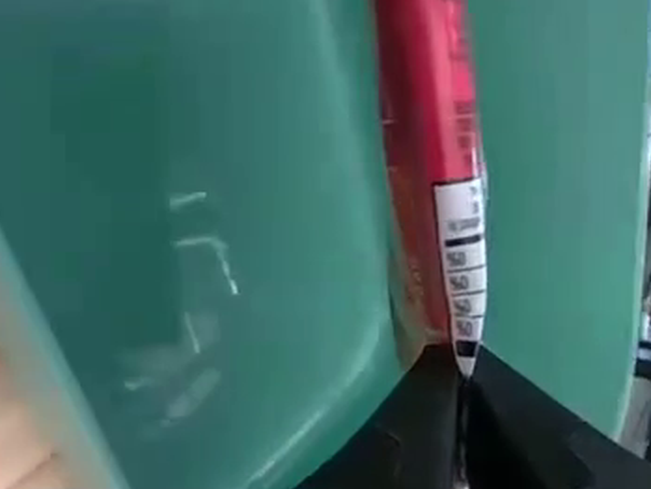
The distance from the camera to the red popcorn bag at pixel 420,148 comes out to 9.0 cm.
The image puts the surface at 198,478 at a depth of 22.9 cm.
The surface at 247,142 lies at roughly 22.3 cm from the camera.
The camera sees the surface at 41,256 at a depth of 17.6 cm.
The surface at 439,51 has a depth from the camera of 8.6 cm.
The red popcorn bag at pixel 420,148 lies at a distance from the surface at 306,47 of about 15.8 cm.
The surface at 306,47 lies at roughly 23.5 cm from the camera.
